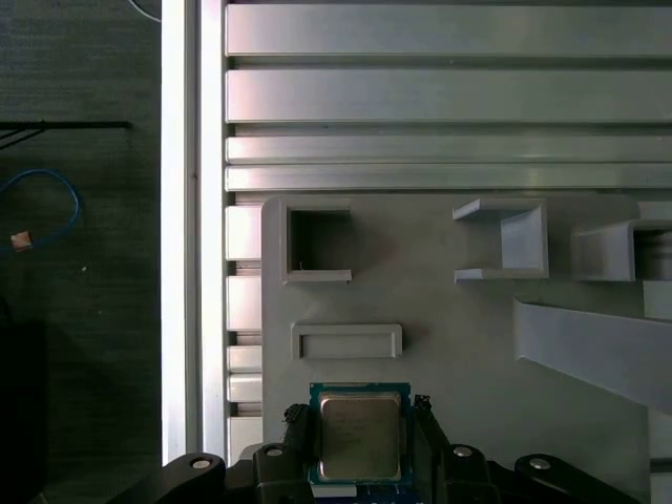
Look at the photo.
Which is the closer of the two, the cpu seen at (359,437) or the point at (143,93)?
cpu seen at (359,437)
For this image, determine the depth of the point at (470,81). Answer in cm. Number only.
24.5
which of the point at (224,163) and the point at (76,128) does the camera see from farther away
point at (76,128)
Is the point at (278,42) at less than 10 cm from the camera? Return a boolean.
False
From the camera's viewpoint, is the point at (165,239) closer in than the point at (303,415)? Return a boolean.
False
